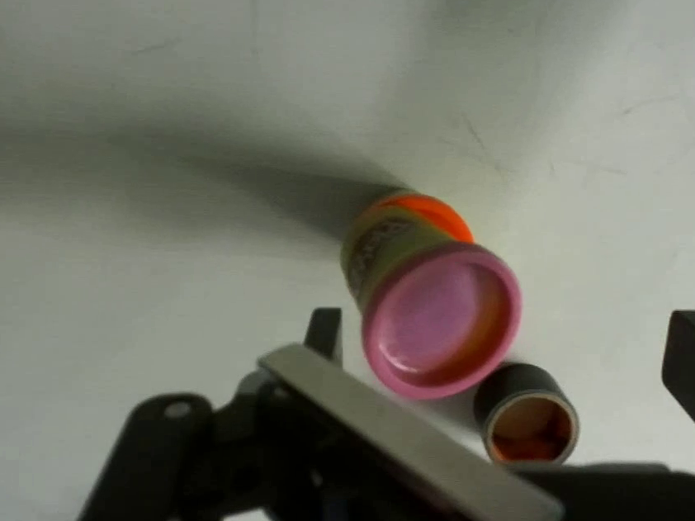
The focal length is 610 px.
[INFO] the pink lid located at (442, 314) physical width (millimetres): 50
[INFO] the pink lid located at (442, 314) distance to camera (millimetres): 186
